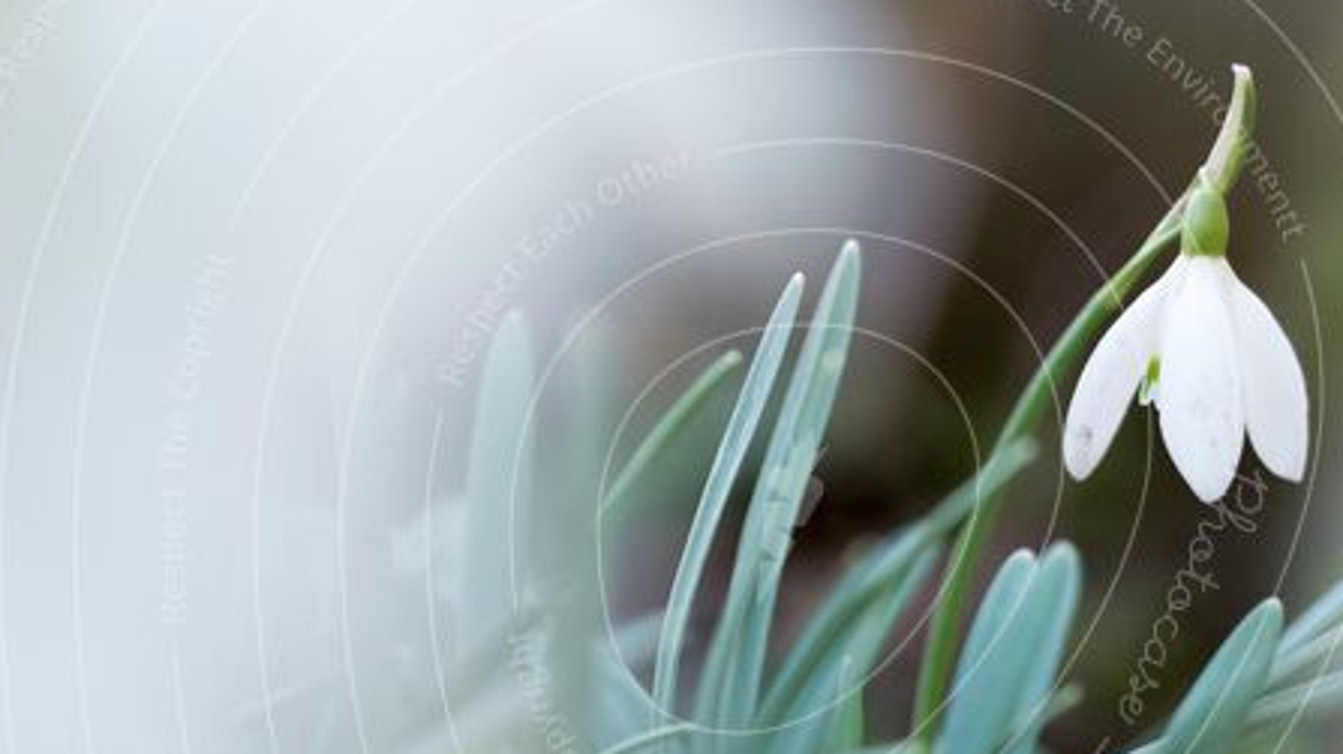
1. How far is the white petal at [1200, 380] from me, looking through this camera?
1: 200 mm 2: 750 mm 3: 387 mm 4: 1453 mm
1
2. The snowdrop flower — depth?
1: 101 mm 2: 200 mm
2
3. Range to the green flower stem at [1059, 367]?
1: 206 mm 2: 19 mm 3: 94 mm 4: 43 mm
1
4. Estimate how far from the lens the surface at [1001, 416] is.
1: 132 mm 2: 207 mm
2
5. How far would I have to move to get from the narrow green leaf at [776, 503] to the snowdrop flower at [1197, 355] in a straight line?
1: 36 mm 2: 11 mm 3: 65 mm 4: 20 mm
1
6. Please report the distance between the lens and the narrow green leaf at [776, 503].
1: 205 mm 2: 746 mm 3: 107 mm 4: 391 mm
1
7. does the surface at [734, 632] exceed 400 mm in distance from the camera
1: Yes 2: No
2
